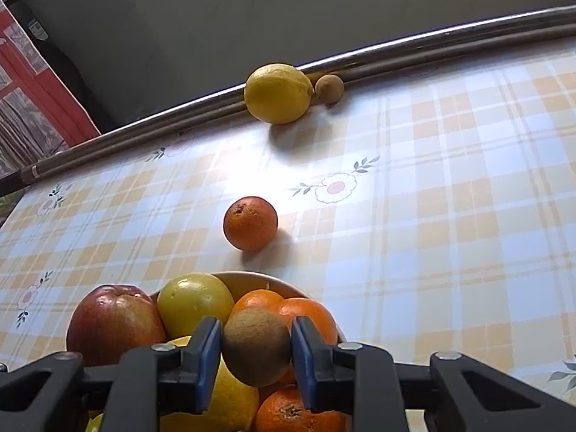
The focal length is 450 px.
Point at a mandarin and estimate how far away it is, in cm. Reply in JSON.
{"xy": [250, 222], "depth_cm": 29.7}
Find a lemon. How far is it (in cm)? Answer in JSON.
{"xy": [278, 93], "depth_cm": 38.6}
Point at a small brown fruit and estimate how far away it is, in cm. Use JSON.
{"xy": [329, 87], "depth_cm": 39.5}
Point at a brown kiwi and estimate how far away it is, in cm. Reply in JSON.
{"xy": [256, 343], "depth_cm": 12.3}
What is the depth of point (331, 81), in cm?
39.5
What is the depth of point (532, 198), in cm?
22.9
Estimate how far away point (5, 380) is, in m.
0.076
